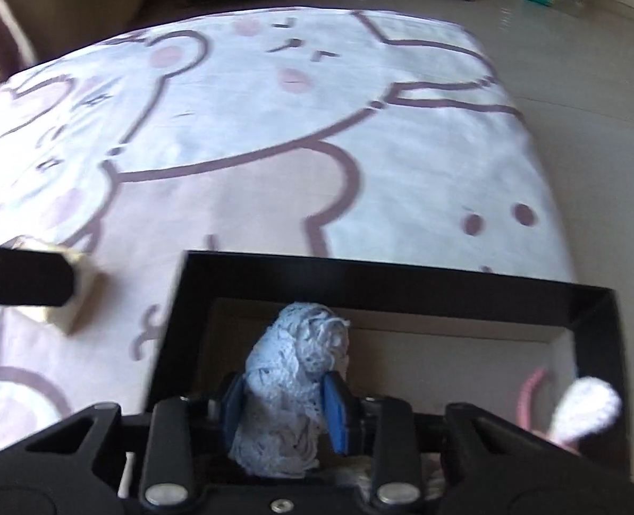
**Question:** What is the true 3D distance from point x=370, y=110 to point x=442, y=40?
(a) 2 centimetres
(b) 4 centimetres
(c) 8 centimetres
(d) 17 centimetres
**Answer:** (d)

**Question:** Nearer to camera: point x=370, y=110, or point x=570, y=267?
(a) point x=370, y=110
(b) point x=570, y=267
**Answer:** (b)

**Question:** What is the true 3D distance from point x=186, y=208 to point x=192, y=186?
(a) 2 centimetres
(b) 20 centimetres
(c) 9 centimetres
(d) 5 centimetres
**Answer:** (a)

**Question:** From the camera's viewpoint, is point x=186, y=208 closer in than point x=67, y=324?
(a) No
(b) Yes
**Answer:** (a)

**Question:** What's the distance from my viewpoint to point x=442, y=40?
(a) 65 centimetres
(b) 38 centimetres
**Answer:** (b)

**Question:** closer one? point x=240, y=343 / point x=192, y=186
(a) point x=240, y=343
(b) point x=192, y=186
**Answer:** (a)

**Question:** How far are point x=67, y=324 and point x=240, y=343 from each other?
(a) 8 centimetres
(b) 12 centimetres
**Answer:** (b)

